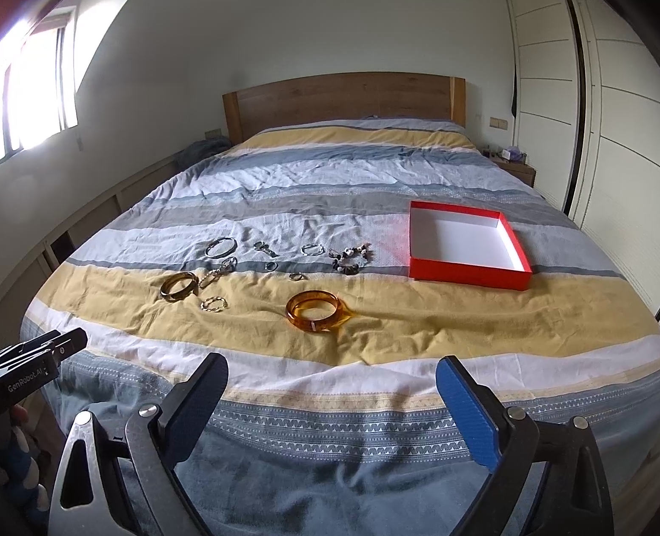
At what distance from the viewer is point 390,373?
10.01 inches

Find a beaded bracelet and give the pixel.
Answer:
[352,261]

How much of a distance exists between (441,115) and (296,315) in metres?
1.936

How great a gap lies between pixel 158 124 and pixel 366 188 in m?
1.889

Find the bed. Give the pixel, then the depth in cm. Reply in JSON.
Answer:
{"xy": [369, 333], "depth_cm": 31.5}

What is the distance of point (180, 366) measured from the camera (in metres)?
0.274

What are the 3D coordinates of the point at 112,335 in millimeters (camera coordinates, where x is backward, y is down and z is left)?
(-323, 108, 373)

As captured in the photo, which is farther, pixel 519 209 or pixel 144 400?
pixel 519 209

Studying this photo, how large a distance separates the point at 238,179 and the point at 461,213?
0.831m

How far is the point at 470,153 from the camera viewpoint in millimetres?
1174

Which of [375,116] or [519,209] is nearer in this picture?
[519,209]

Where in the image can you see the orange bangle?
(316, 316)

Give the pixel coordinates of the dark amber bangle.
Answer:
(180, 286)

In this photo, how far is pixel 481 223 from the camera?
0.491 meters

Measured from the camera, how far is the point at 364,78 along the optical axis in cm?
152.7

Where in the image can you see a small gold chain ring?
(214, 303)

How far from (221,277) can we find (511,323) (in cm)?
46.0

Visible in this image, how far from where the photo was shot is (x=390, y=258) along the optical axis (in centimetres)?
43.6

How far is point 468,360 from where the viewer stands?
0.836 ft

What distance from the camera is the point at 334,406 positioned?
23.1cm

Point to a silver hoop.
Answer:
(221,247)

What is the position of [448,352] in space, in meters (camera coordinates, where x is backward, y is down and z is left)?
(-0.271, 0.097, -0.138)

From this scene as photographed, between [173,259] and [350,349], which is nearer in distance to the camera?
[350,349]
